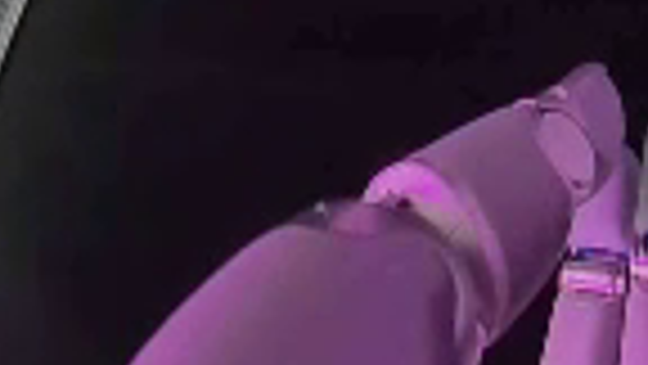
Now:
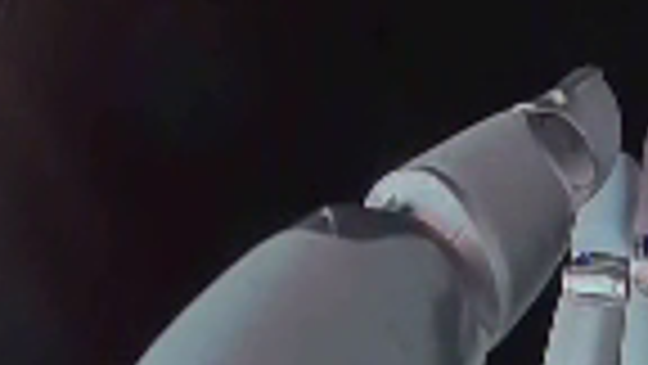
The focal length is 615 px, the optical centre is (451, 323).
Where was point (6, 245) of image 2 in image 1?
out of view
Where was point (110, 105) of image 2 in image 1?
[90, 268]
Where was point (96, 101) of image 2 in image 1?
[76, 266]
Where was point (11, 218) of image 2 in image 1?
out of view
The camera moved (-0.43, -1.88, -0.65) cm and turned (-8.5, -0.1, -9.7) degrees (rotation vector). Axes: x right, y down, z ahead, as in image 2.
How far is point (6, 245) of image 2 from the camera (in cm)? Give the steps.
In image 1: out of view, so can't triangulate
Depth ~ 88.2 cm
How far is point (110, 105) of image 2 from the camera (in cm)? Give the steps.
In image 1: (90, 268)
Lens distortion: too large to triangulate
Depth ~ 84.0 cm
